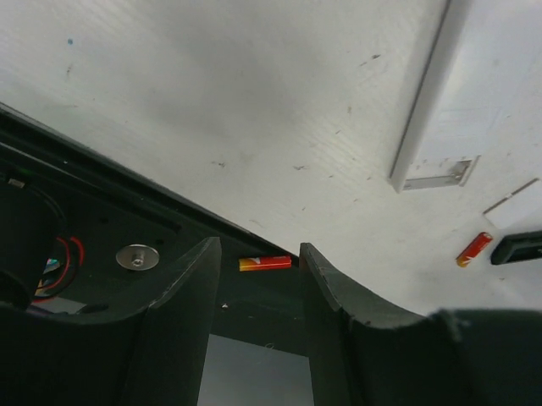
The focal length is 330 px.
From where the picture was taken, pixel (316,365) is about 9.2 cm away.
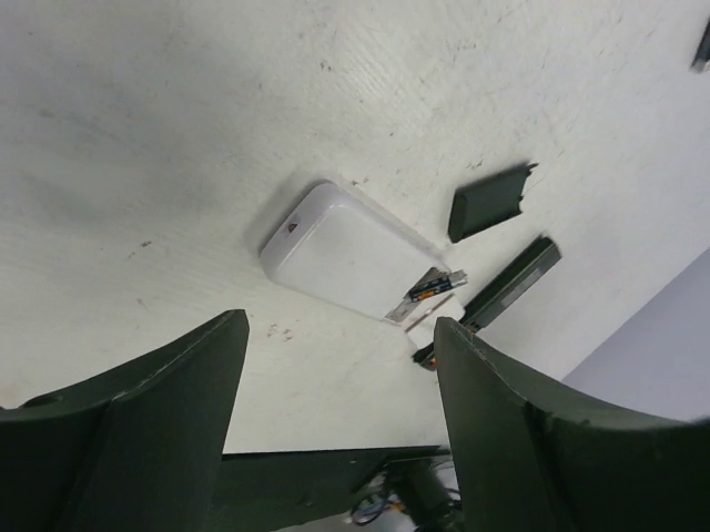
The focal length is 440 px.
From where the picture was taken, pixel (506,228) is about 31.7 cm away.
